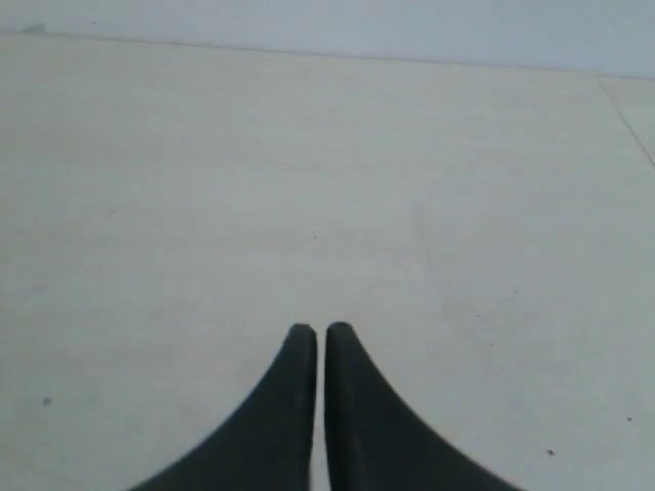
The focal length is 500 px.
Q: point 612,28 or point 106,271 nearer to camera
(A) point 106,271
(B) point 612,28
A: A
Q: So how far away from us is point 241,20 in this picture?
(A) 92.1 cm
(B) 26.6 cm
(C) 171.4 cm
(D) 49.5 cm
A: D
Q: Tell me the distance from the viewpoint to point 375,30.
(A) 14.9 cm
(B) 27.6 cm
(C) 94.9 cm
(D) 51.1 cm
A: D
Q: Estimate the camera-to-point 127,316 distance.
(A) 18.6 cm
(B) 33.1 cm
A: B
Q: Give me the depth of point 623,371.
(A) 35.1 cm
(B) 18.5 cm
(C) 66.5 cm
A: A
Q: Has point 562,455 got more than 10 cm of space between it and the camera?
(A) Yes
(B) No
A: A
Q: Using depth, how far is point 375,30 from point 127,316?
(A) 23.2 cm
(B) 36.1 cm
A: B
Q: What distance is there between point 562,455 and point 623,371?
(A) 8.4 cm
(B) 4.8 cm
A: A
